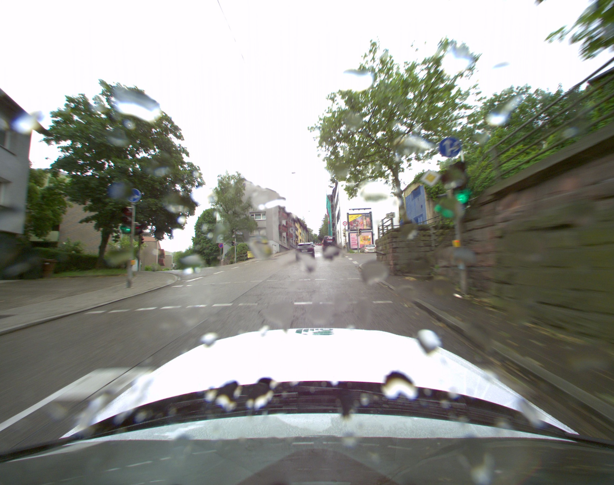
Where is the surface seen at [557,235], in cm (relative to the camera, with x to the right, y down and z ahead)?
(381, -9, 355)

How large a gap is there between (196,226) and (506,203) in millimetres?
66553

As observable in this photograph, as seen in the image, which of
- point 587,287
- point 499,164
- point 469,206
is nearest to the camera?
point 587,287

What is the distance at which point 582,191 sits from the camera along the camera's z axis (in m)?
3.26

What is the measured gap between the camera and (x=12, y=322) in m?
5.25

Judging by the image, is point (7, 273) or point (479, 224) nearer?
point (479, 224)

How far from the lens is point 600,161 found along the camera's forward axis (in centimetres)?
316

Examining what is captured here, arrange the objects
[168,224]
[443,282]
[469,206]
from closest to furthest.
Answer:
[469,206] < [443,282] < [168,224]

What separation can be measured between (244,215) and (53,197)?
25.1 metres

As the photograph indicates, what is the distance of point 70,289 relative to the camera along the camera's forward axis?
912cm

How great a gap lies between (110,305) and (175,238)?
15.4m

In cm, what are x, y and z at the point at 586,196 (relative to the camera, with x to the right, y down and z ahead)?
(387, -62, 323)

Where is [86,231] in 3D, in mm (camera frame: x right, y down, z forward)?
(-26750, -1075, 27330)

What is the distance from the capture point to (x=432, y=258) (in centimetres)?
792

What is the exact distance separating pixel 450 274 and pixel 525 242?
305 cm

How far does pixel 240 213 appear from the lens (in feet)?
126

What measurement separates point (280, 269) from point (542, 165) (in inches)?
489

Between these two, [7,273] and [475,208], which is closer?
[475,208]

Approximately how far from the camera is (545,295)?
355 centimetres

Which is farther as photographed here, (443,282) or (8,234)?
(8,234)

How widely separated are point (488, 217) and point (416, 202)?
28.3 m

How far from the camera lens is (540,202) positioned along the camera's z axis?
3945 millimetres

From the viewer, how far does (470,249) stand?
588 centimetres
